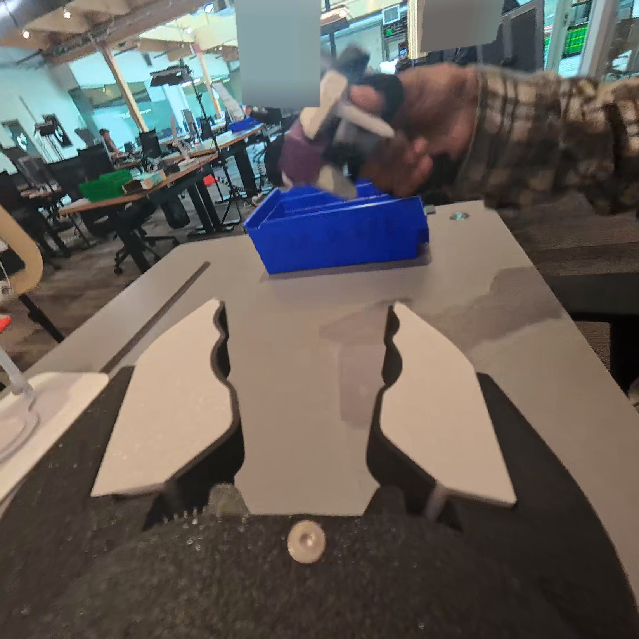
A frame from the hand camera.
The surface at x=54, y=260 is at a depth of 386.8 cm.
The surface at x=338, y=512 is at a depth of 23.3 cm.
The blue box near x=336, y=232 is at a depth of 50.0 cm.
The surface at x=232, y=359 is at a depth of 40.5 cm.
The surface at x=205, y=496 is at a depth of 6.7 cm.
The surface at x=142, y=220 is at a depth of 257.1 cm.
